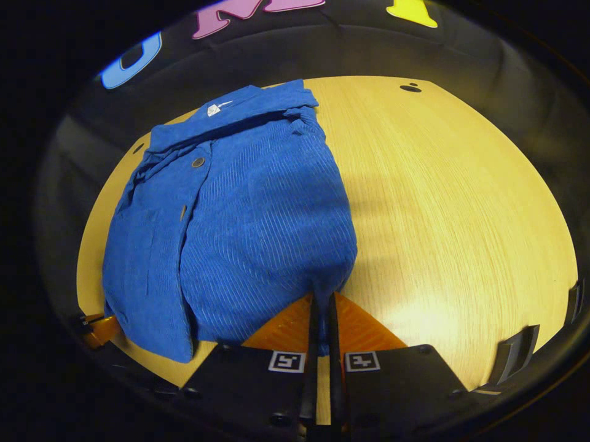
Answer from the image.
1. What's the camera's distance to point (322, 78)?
It's roughly 0.421m from the lens.
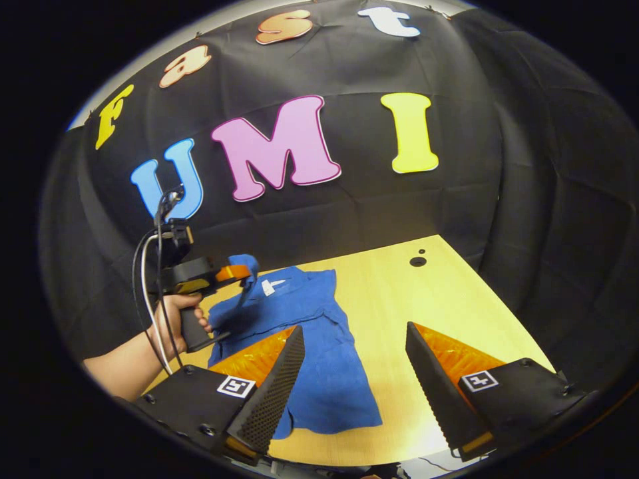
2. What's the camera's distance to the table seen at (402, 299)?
It's roughly 0.508m from the lens.
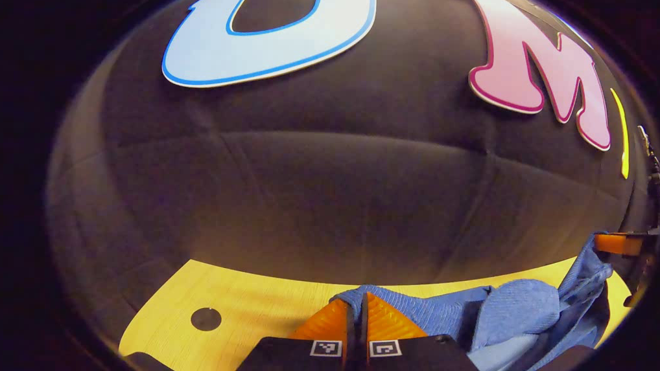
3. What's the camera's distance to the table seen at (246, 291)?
It's roughly 0.273m from the lens.
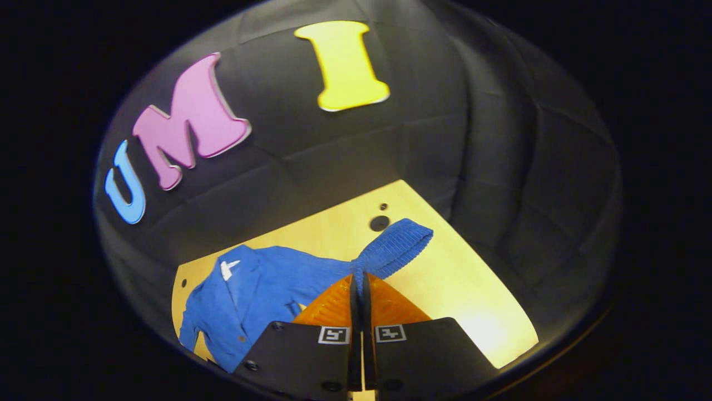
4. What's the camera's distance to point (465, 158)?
It's roughly 0.555m from the lens.
